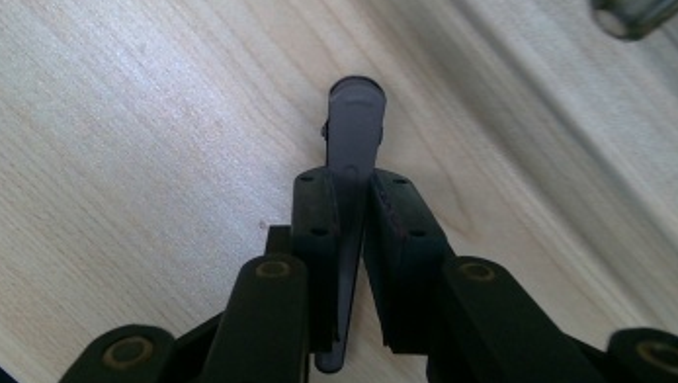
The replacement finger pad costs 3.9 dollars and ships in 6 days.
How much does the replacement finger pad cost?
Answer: The replacement finger pad costs 3.9 dollars.
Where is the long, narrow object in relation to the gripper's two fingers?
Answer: The long, narrow object is between the gripper's two fingers.
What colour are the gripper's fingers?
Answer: Black
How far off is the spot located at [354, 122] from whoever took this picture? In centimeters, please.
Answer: 8.7 cm
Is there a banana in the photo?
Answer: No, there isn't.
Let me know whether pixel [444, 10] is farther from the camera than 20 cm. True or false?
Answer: false
